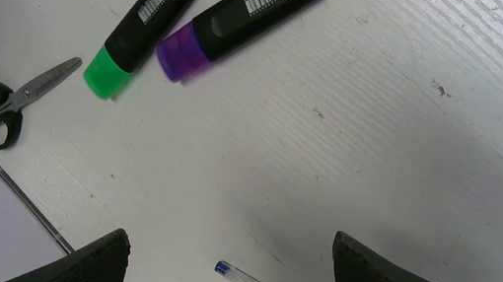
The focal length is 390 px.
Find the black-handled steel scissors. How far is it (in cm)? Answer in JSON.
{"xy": [3, 111], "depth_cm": 34.9}
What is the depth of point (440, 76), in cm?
18.5
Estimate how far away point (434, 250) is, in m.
0.208
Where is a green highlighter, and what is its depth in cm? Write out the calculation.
Location: (163, 3)
Edges: (124, 18), (156, 43)
Size in pixels = √((156 - 124)² + (43 - 18)²) = 41 px
True size ≈ 2.5 cm
Depth = focal length · true size / size in pixels = 390 · 2.5 / 41 = 23.8 cm
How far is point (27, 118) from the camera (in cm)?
34.5
